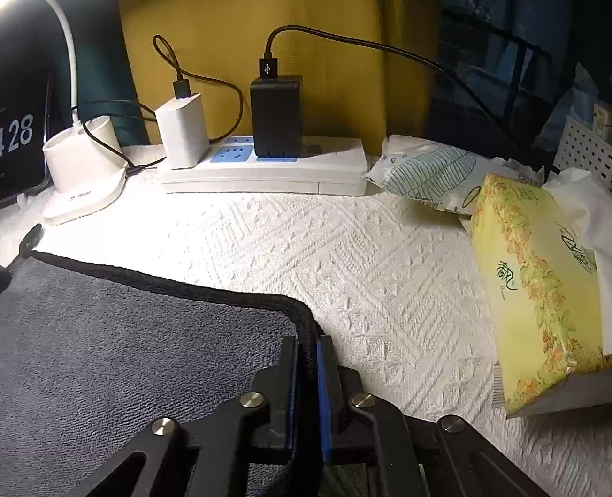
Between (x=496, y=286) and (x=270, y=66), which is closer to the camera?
(x=496, y=286)

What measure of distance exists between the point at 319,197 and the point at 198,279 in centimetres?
12.2

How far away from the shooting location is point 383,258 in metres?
0.190

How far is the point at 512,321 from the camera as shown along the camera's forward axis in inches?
3.94

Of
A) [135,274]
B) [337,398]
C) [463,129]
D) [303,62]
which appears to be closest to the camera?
[337,398]

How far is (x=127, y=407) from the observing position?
3.94 inches

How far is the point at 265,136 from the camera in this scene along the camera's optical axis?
8.90 inches

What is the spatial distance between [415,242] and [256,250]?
0.374ft

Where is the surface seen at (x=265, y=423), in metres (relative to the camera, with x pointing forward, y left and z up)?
(0.067, 0.011, -0.047)

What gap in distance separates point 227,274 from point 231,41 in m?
0.212

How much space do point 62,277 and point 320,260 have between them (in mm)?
196

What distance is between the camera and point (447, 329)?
0.485ft

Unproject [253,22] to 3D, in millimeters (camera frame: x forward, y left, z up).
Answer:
(193, 45, 199)

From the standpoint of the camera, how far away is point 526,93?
0.211 m

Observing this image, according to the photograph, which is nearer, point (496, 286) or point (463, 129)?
point (496, 286)

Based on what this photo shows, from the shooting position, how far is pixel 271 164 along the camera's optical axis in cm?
23.3

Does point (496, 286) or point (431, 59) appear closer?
point (496, 286)

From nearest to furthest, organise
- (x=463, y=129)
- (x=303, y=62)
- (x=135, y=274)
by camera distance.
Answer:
(x=135, y=274) → (x=303, y=62) → (x=463, y=129)

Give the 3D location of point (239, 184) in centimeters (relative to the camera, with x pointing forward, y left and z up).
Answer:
(24.0, 5.7, 5.5)

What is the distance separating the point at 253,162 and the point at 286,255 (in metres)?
0.094

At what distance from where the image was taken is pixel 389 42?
19.1 centimetres

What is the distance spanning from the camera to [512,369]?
0.091 metres

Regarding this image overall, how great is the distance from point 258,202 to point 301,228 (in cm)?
4.8
